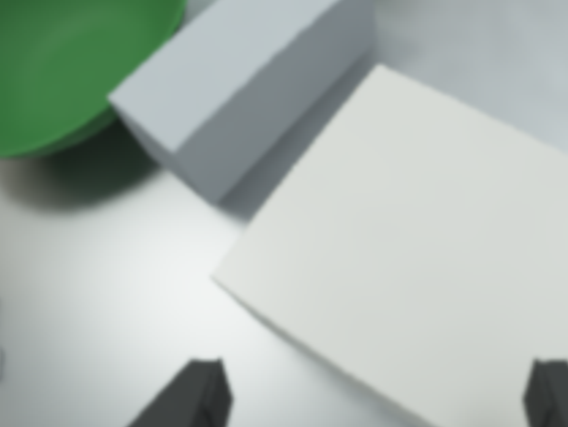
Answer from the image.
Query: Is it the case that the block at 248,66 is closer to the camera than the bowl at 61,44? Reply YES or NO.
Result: YES.
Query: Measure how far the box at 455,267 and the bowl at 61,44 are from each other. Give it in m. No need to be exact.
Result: 0.32 m.
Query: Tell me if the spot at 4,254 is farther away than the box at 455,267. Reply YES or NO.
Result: YES.
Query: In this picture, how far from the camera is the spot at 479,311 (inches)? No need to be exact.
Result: 6 in.
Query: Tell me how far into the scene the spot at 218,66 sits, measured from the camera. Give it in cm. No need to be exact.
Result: 24 cm.
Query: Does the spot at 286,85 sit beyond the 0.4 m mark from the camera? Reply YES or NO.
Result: NO.
